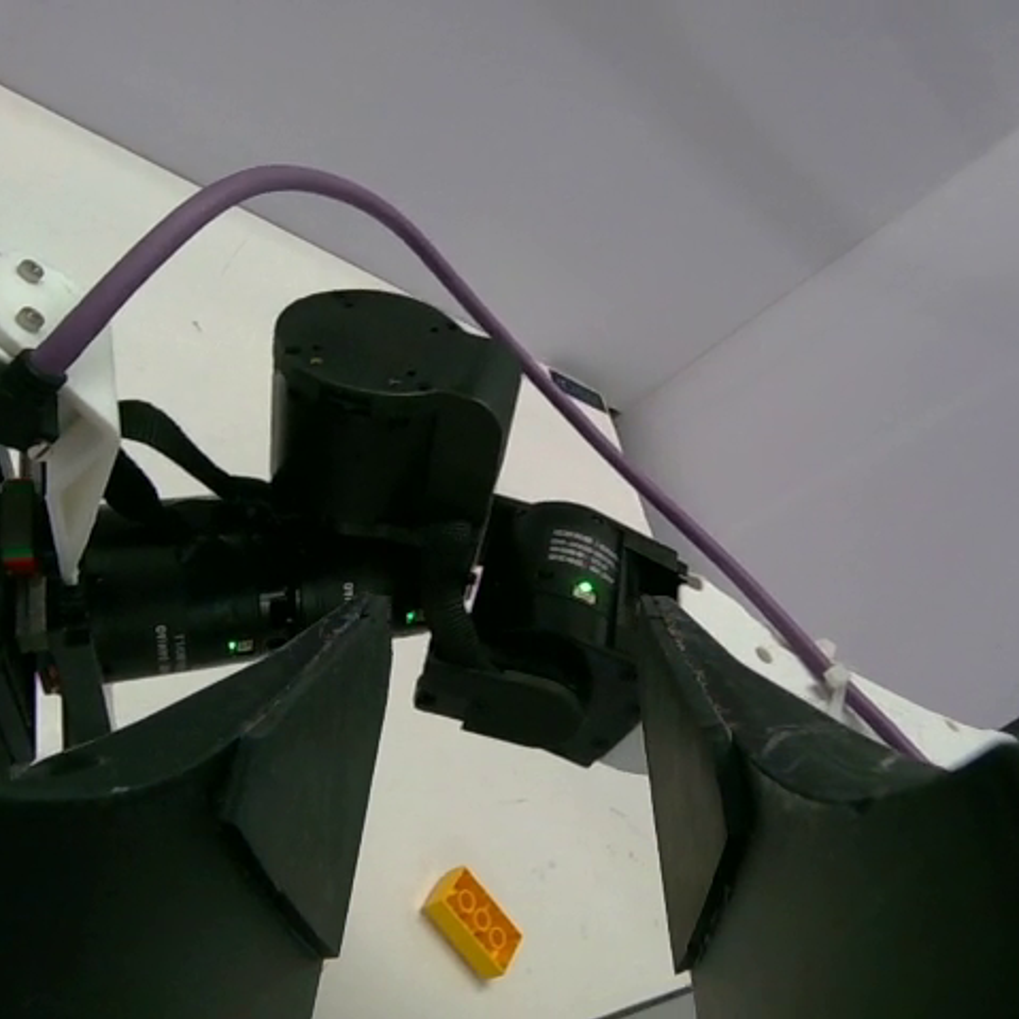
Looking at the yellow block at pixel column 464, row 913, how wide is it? 38 mm.
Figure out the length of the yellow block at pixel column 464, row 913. 69 mm.
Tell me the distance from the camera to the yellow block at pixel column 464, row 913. 529 mm.
